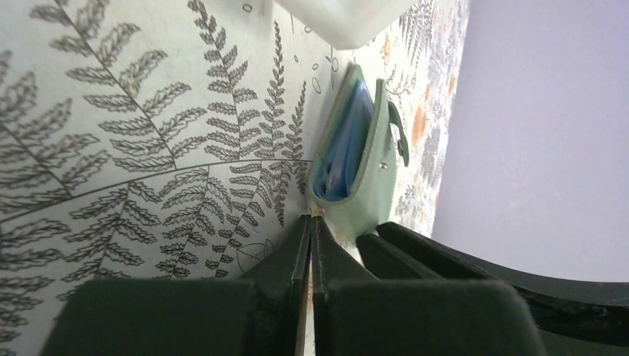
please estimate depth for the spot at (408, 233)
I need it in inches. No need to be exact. 7 inches.
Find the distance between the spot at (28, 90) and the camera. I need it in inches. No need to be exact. 2 inches.
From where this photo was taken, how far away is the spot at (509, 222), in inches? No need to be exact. 27 inches.
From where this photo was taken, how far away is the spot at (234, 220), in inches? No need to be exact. 4 inches.
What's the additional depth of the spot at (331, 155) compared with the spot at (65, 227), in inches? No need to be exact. 3 inches.
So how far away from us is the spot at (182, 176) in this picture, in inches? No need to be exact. 3 inches.
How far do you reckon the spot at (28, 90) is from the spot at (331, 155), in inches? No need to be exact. 4 inches.
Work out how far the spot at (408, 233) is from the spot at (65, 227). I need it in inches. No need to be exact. 6 inches.
